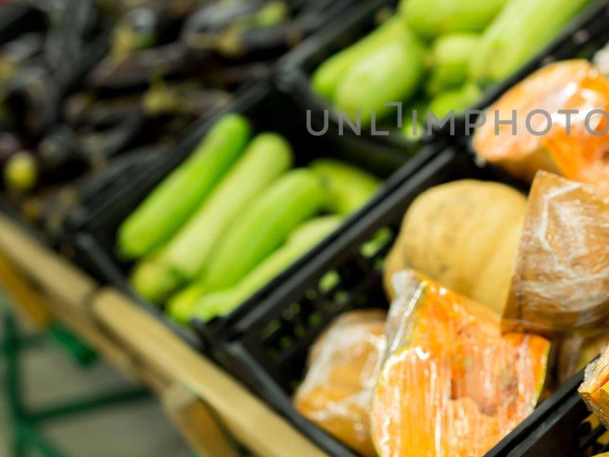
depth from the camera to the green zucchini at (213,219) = 104.8 centimeters
